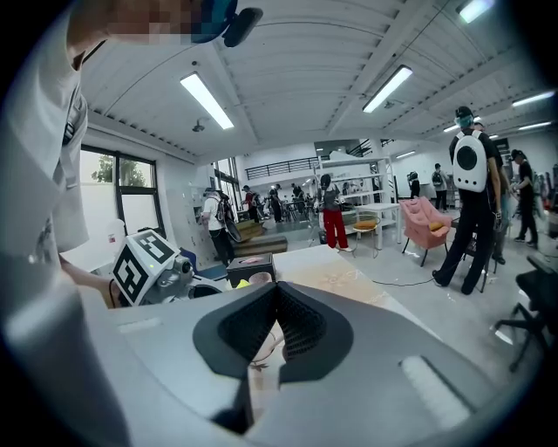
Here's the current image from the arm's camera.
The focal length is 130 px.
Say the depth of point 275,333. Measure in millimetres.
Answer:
about 304 mm
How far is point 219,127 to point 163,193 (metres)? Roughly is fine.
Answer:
about 1.85 m
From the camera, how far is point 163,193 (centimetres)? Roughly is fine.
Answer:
about 229 cm
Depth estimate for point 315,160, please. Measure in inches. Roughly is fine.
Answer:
about 176 in
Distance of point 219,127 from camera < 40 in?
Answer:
nope
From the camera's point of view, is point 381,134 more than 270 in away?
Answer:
nope
